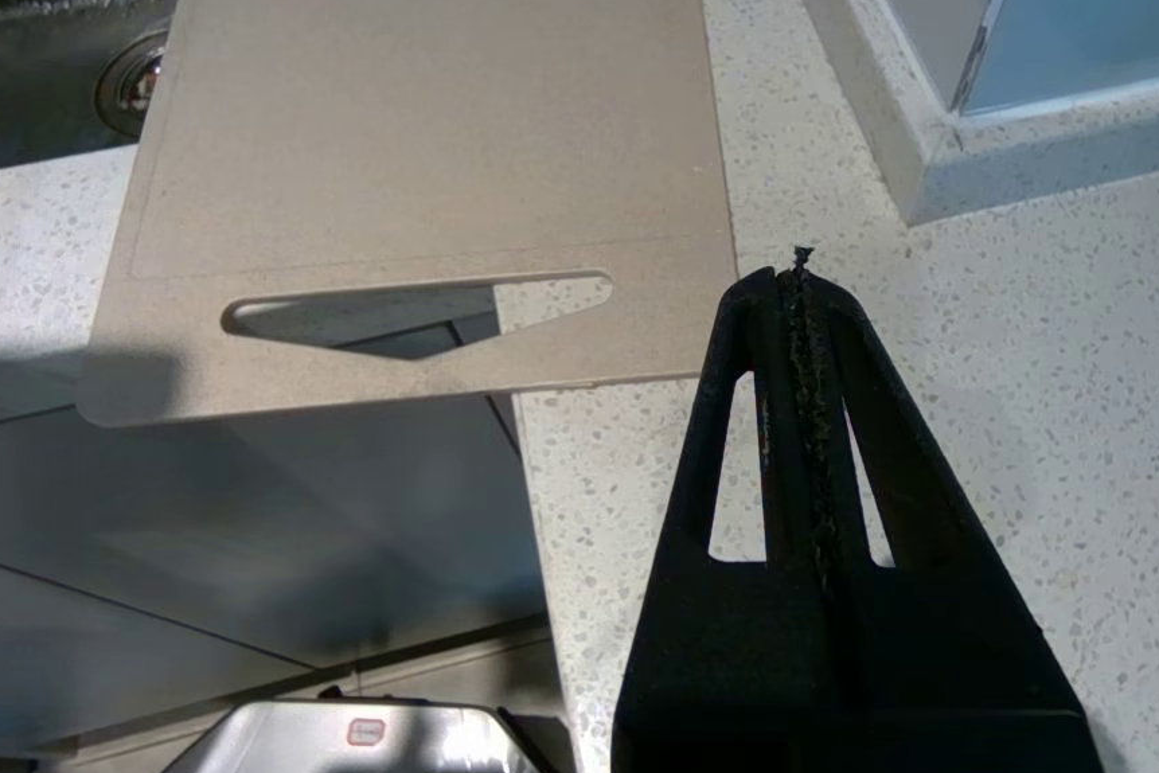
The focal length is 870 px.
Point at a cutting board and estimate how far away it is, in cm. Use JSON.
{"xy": [429, 123], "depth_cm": 37.5}
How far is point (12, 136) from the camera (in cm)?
63.9
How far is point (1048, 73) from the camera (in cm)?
31.4
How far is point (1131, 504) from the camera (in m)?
0.299
